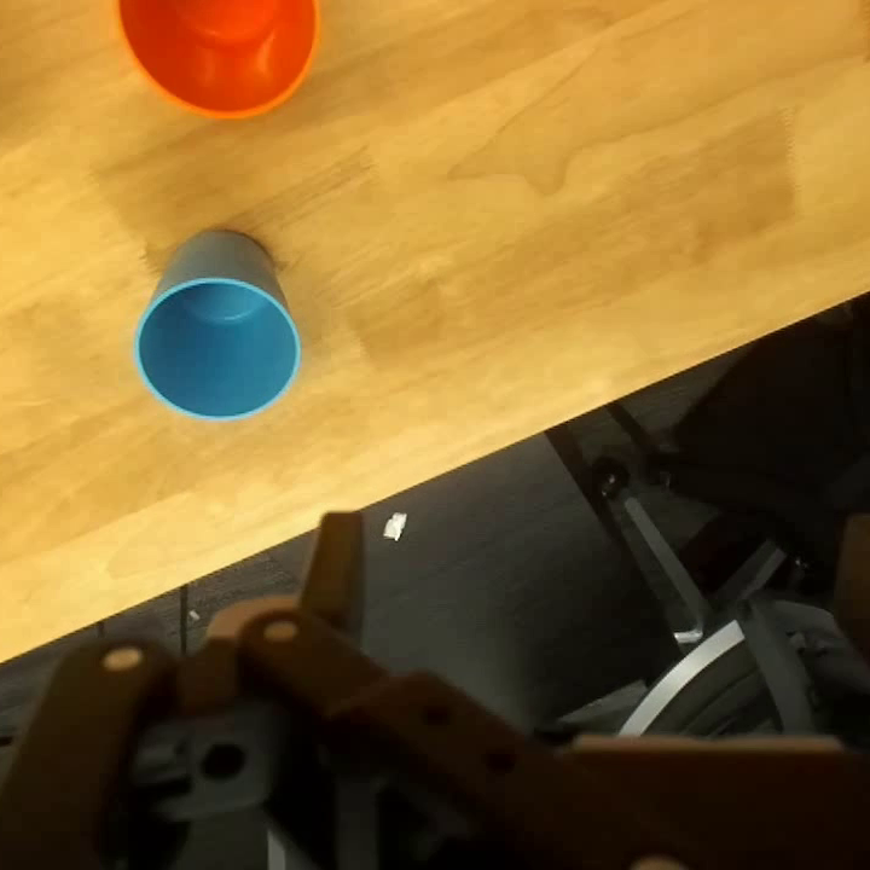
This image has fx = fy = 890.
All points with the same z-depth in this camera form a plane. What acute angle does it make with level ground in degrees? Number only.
37

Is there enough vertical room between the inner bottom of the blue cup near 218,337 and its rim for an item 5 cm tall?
yes

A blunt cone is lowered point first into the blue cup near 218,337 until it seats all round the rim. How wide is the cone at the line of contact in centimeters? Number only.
7

